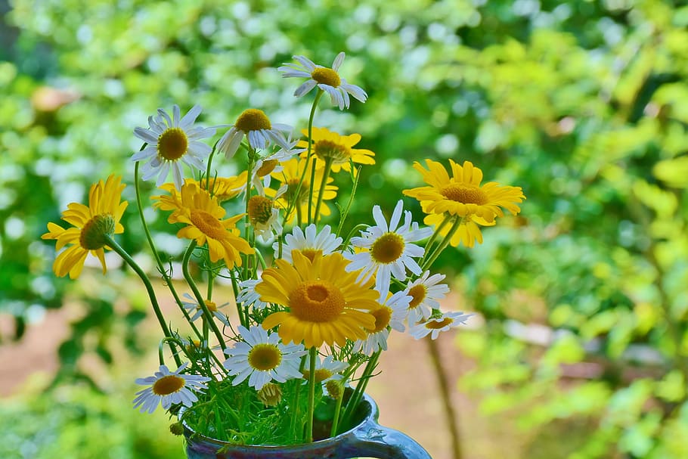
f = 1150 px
- How far away from the viewer does the yellow flower at [463, 199] sit?
A: 0.11 m B: 0.23 m C: 0.49 m D: 0.05 m
- C
- What's the distance from my viewpoint to the white daisy at [388, 249]?
A: 0.48 m B: 0.24 m
- A
- I'm wondering whether the white daisy at [388, 249] is less wide than 0.02 m.
A: Yes B: No
- B
- How long is it, the yellow flower at [463, 199]?
A: 0.03 m B: 0.05 m C: 0.02 m
- B
